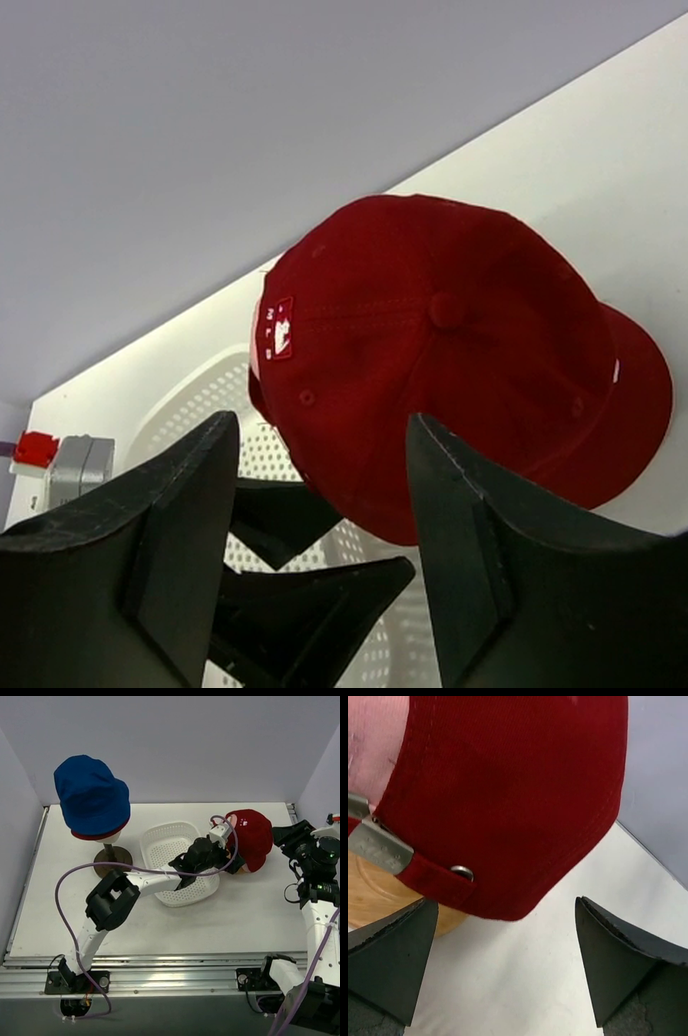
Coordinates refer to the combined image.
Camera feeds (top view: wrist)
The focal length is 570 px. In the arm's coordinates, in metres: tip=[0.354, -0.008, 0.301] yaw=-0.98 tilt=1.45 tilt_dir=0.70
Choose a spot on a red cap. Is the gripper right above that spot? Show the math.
Red cap: pixel (440, 359)
Where the gripper would land: (621, 564)
Error right in the picture ~ -0.003 m
Error up in the picture ~ 0.055 m
Picture right, in the arm's axes = (cos(yaw), sin(yaw)) = (cos(-0.98), sin(-0.98)) = (0.557, -0.830)
Picture up, in the arm's axes = (-sin(yaw), cos(yaw)) = (0.830, 0.557)
Move = error right * picture right + error up * picture up = -0.003 * (0.557, -0.830) + 0.055 * (0.830, 0.557) = (0.044, 0.033) m
Target = tip + move = (0.354, -0.008) + (0.044, 0.033) = (0.398, 0.025) m
Length of the move = sqrt(0.044**2 + 0.033**2) = 0.055 m
Lined up (within 0.02 m)? 0.055 >= 0.02, so no
